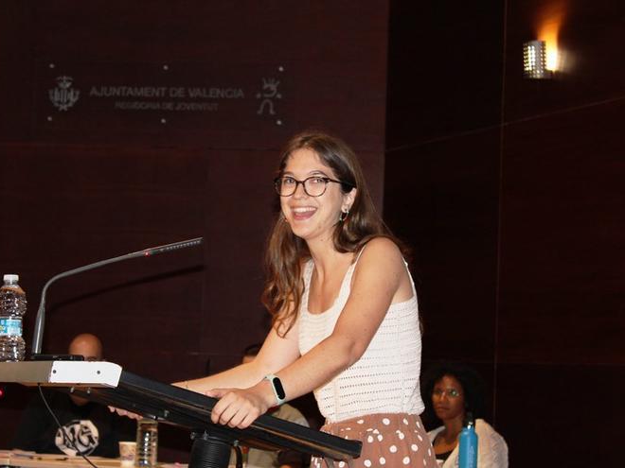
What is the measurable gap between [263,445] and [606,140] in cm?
344

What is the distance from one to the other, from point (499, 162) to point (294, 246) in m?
3.24

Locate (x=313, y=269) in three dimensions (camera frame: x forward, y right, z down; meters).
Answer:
(2.61, 0.00, 0.09)

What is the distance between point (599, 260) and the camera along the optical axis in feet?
16.4

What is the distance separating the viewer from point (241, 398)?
1816mm

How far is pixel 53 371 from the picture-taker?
1.79 m

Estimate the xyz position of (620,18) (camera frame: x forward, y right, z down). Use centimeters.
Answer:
(500, 138, -97)

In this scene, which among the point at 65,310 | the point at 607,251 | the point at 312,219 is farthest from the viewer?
the point at 65,310

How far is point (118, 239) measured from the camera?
6851 mm

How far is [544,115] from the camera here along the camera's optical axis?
544cm

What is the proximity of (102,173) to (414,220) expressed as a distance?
6.49ft

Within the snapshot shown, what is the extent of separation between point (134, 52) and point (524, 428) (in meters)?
3.37

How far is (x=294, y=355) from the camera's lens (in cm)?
271

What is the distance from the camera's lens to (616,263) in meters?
4.92

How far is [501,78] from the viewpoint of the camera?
579 cm

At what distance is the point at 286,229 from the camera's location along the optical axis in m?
2.68

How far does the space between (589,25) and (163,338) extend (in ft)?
10.4

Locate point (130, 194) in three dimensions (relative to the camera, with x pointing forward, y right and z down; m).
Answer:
(6.88, -1.14, -0.25)

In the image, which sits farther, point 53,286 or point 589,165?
point 53,286

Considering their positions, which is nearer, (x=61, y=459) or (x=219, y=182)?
(x=61, y=459)

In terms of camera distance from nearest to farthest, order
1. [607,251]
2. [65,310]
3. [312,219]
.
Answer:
1. [312,219]
2. [607,251]
3. [65,310]

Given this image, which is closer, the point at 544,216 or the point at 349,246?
the point at 349,246

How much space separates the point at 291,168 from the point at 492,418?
3.48 metres
